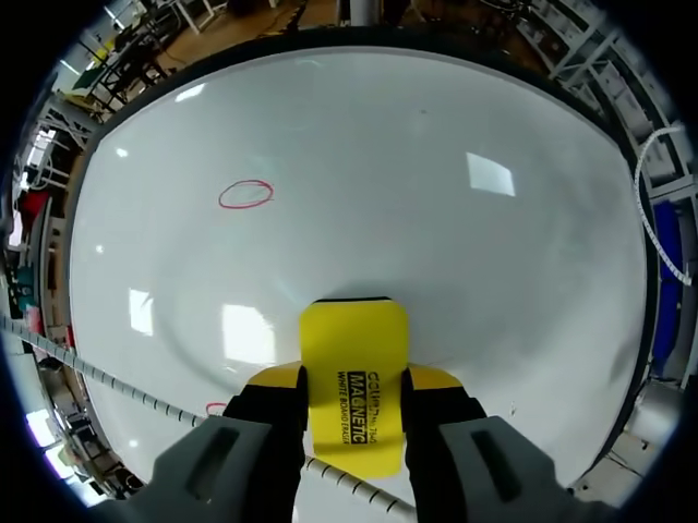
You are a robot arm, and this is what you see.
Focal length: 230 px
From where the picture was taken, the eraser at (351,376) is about 3.6 in away.
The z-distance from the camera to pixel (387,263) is 5.0 in.
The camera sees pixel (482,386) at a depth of 4.7 in.
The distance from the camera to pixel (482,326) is 4.8 in.
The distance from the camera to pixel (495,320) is 4.8 in.
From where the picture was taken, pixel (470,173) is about 5.0 in away.
